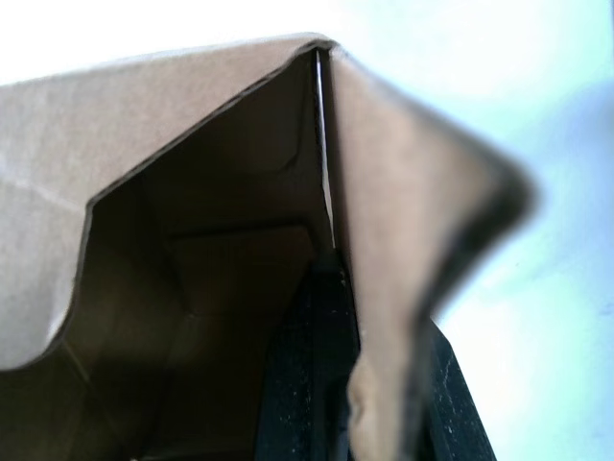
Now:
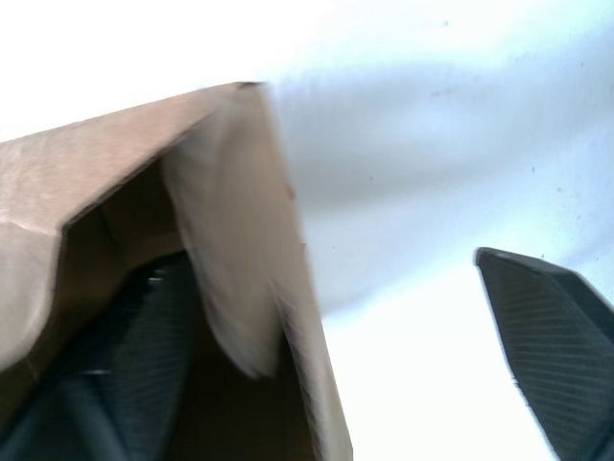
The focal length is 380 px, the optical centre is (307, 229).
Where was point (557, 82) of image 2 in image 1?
[526, 123]
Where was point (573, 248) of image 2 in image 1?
[540, 249]
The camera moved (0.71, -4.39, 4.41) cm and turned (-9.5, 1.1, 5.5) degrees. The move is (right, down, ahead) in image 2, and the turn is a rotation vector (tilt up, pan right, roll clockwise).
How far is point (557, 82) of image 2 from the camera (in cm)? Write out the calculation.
In image 1: (526, 123)
Lens distortion: small
Corrected for the turn = (526, 123) rotated by (9.5, -1.1, -5.5) degrees = (516, 31)
Shift in y = 31 - 82 = -51 px
Pixels from centre = 31 - 229 = -198 px
Depth = (focal length * move down - pixels from centre * move ahead) / shift = (380 * (-4.39) - (-198) * 4.41) / (-51) = (-1668.2 - (-873.18)) / (-51) = -795.02 / (-51) = 15.6 cm
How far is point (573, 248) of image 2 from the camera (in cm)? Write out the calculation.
In image 1: (540, 249)
Lens distortion: small
Corrected for the turn = (540, 249) rotated by (9.5, -1.1, -5.5) degrees = (530, 164)
Shift in y = 164 - 248 = -84 px
Pixels from centre = 164 - 229 = -65 px
Depth = (focal length * move down - pixels from centre * move ahead) / shift = (380 * (-4.39) - (-65) * 4.41) / (-84) = (-1668.2 - (-286.65)) / (-84) = -1381.55 / (-84) = 16.4 cm
